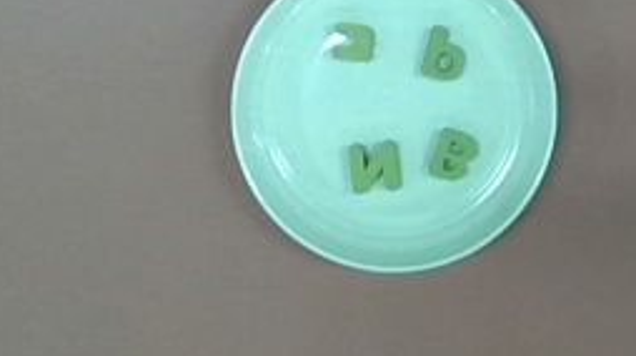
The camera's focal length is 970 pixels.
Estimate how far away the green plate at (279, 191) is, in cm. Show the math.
Physical size ≈ 20.2 cm
Edge pixels: (231, 110), (559, 110)
Size in pixels = 559 - 231 = 328 px
Distance from the camera = focal length * physical size / size in pixels = 970 * 20.2 / 328 = 59.7 cm
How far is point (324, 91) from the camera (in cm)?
61.5
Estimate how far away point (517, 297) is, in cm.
63.7
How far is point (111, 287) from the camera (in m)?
0.624
